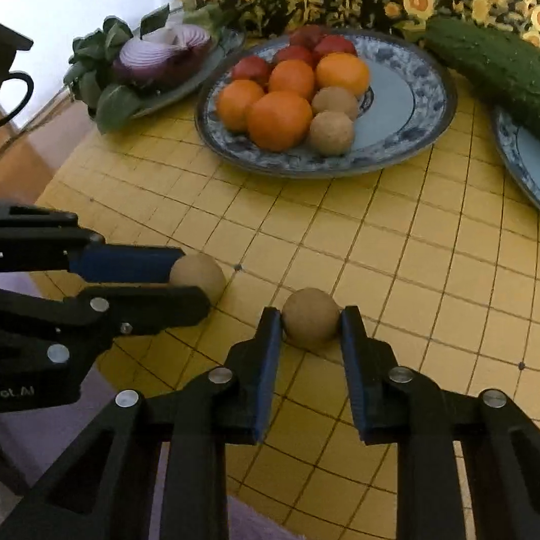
<question>How about the brown fruit located at [310, 315], does it exceed 10 millimetres across?</question>
<answer>Yes</answer>
<question>Can you tell how far the brown fruit located at [310, 315] is from the camera in mm?</question>
<answer>112 millimetres</answer>
